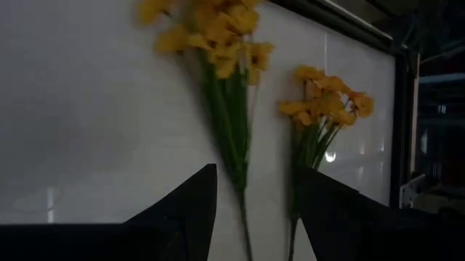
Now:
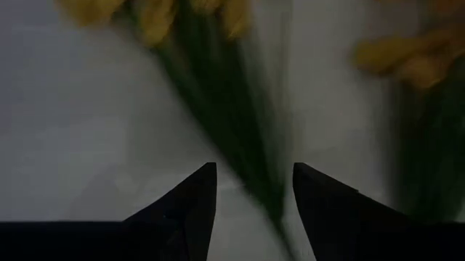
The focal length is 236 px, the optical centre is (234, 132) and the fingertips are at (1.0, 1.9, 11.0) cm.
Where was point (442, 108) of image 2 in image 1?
[309, 136]
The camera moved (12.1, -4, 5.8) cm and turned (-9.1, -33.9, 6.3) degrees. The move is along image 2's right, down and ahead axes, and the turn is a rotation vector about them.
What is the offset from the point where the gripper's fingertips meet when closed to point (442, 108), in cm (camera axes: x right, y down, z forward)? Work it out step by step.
Same point in image 1: (309, 136)
Lens distortion: small
With the camera's turn undone = (309, 136) rotated by (9.1, 33.9, -6.3) degrees = (532, 65)
Shift in x = 532 - 442 = 90 px
Pixels from centre = 532 - 234 = 298 px
Depth = (focal length * move right - pixels from centre * move ahead) / shift = (236 * 12.1 - 298 * 5.8) / 90 = (2855.6 - 1728.4) / 90 = 1127.2 / 90 = 12.5 cm
Right of the camera ~ 11.2 cm
Down from the camera ~ -1.3 cm
From the fingertips = (right, down, depth) - fingertips = (11.2, -1.3, 12.5) - (1.0, 1.9, 11.0) = (10.2, -3.2, 1.5) cm
Between the fingers? no
